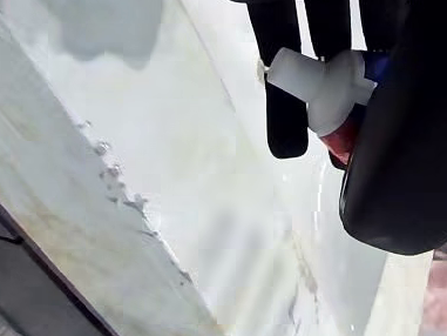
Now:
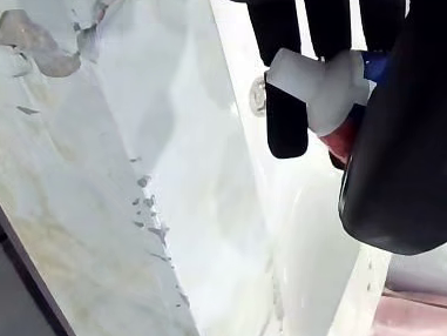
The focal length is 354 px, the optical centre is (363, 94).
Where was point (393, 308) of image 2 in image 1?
out of view
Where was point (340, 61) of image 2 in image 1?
on the gripper
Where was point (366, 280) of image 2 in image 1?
hidden
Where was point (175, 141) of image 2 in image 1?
[136, 105]
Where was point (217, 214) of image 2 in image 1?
[210, 183]
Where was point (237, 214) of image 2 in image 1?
[237, 182]
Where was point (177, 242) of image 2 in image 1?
[162, 214]
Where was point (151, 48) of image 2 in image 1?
[79, 0]
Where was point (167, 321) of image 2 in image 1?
[176, 300]
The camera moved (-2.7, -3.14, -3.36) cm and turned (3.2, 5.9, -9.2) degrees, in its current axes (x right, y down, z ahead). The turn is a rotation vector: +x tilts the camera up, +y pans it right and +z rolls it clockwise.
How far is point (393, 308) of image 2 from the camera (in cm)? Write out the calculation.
Same point in image 1: out of view, so can't triangulate
Estimated depth ≈ 78.5 cm
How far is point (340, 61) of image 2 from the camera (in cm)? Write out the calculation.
Same point in image 1: it moves with the camera, so can't triangulate
Estimated depth ≈ 10.8 cm
